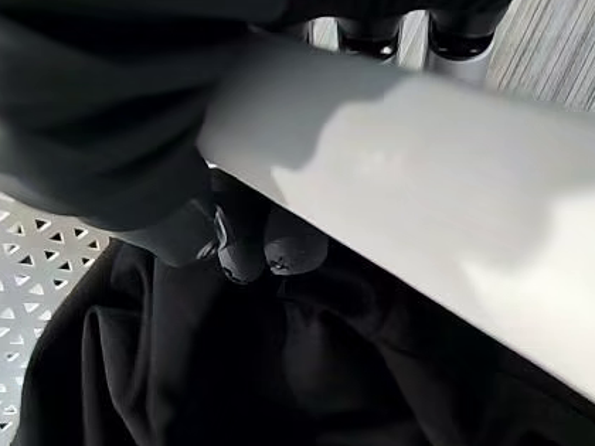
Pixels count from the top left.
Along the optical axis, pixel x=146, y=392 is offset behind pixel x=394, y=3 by 5.3 centimeters.
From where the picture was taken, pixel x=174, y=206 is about 8.6 centimeters away.
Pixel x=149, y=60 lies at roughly 6.5 centimeters from the camera.
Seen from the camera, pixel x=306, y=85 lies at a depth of 7.9 centimeters.
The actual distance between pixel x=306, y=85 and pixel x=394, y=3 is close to 2.2 centimeters.
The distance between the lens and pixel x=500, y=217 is 6.3 centimeters.
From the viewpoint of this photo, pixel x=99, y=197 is 7.5 centimeters away.
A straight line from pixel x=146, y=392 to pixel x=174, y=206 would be 7.7 centimeters long.
